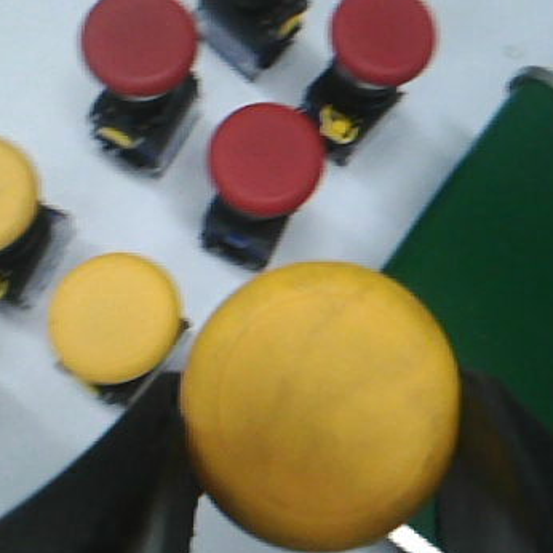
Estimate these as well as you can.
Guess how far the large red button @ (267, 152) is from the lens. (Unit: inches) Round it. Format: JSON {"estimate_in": 10}
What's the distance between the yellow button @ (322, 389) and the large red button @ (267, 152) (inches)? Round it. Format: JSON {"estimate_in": 6}
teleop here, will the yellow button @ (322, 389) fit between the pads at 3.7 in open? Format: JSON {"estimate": true}
